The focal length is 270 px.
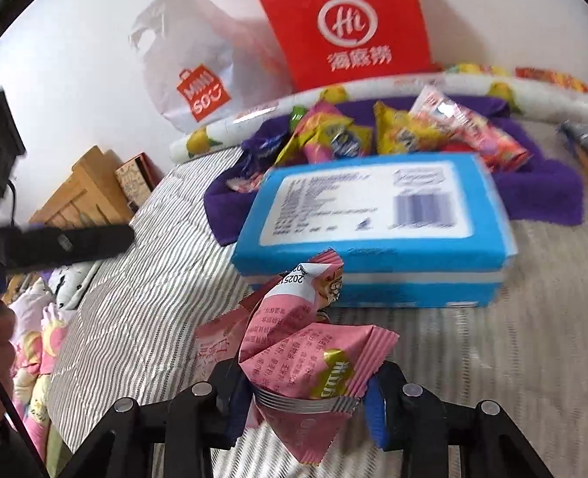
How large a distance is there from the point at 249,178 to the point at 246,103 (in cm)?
20.9

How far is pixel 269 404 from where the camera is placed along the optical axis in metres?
0.080

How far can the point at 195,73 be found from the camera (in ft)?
1.228

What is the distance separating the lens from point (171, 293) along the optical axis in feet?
0.797

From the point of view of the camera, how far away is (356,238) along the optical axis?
130 mm

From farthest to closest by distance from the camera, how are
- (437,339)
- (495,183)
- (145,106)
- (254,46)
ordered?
(145,106) > (254,46) > (495,183) > (437,339)

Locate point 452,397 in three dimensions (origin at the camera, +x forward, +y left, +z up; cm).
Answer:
(10.5, -8.4, -8.1)

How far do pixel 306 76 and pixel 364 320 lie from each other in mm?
393

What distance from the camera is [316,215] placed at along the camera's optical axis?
0.491 feet

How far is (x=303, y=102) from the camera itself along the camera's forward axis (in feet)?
1.176

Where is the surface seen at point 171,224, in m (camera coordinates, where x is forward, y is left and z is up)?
(0.339, 0.166, 0.022)

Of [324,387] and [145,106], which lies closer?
[324,387]

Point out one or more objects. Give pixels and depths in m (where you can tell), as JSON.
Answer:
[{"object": "red paper bag", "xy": [346, 30]}, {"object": "rolled lemon-print sheet", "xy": [389, 91], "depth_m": 0.311}, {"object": "blue box", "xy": [372, 230], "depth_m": 0.129}, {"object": "crumpled pink snack pack", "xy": [302, 348], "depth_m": 0.079}, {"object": "purple cloth tray", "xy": [542, 187]}, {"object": "white MINISO bag", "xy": [198, 78], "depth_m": 0.383}]

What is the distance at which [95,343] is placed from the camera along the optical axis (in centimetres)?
23.5

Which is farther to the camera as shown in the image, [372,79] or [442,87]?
[372,79]

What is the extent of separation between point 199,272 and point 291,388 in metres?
0.195

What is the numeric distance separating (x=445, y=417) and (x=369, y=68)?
0.433 metres

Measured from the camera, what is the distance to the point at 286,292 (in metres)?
0.101
